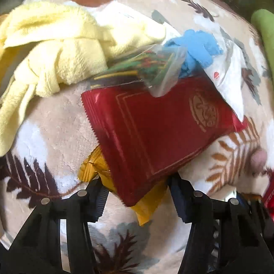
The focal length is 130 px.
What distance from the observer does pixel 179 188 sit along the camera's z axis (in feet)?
0.27

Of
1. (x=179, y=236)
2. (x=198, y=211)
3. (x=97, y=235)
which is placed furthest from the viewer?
(x=179, y=236)

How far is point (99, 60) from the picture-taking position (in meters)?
0.09

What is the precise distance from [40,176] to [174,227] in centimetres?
16.3

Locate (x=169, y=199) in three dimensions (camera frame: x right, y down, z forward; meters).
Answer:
(0.034, 0.067, 0.126)

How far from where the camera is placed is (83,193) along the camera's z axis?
7.3 centimetres

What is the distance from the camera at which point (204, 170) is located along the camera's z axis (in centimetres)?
13.3

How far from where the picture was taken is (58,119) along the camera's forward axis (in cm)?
9.7

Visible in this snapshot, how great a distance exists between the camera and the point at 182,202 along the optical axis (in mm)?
70

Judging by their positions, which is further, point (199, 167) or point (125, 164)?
point (199, 167)

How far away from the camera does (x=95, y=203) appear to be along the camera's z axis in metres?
0.07

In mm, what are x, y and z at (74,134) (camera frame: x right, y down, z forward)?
(-52, -2, 101)

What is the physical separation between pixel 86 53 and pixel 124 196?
10.6cm

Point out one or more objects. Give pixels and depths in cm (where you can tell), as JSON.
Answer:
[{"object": "yellow towel", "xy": [56, 48]}, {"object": "blue cloth", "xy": [198, 51]}, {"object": "yellow packet", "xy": [149, 204], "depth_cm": 9.5}, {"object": "red packet", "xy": [158, 135]}]

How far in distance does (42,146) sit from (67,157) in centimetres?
2.7

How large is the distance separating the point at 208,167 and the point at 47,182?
174mm

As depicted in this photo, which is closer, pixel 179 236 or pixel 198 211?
pixel 198 211

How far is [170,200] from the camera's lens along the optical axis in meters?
0.13
